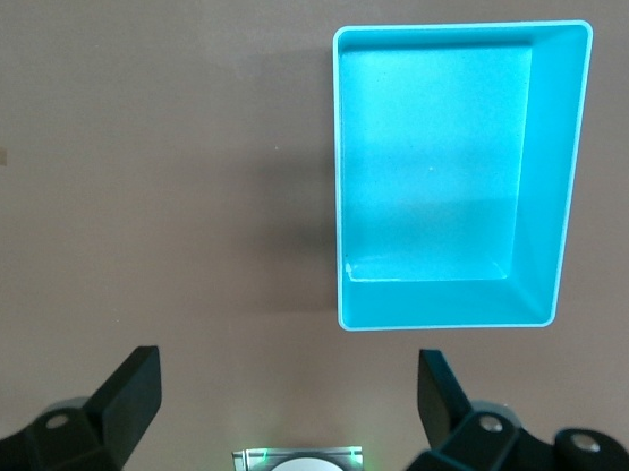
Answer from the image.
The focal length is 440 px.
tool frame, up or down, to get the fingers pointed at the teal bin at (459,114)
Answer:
Up.
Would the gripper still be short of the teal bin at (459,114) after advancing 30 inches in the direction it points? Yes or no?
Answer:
No.
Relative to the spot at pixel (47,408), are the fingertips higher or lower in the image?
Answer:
Higher.
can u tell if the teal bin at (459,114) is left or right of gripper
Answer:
Right.
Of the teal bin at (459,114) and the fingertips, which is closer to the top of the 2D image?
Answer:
The teal bin at (459,114).
